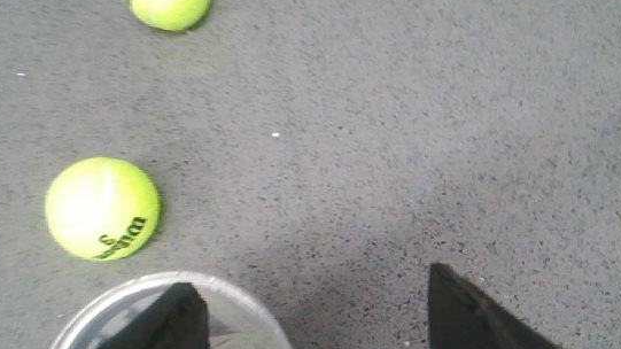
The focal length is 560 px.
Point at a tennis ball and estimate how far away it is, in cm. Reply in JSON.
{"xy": [102, 203], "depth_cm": 34.4}
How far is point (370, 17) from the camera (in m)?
0.457
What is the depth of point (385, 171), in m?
0.405
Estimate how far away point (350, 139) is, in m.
0.417
